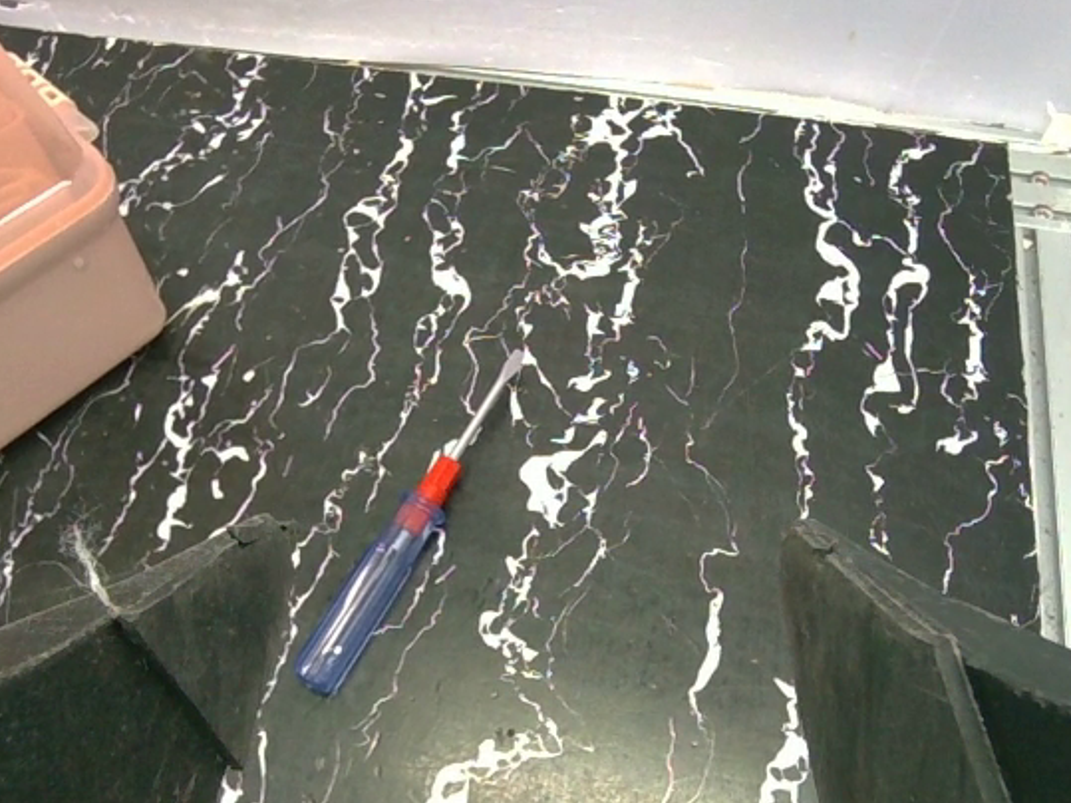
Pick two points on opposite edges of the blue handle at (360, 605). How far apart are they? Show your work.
True size ~ 9.5 cm
Edges: (310, 686), (427, 501)
Size in the image = sqrt((427 - 310)**2 + (686 - 501)**2) = 219 px
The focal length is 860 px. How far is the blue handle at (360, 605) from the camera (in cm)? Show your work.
Depth = focal length * true size / size in the image = 860 * 9.5 / 219 = 37.3 cm
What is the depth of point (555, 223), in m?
0.515
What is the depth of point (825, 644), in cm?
12.2
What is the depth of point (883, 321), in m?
0.474
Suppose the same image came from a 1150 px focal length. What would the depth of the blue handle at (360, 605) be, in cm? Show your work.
Depth = focal length * true size / size in the image = 1150 * 9.5 / 219 = 49.9 cm
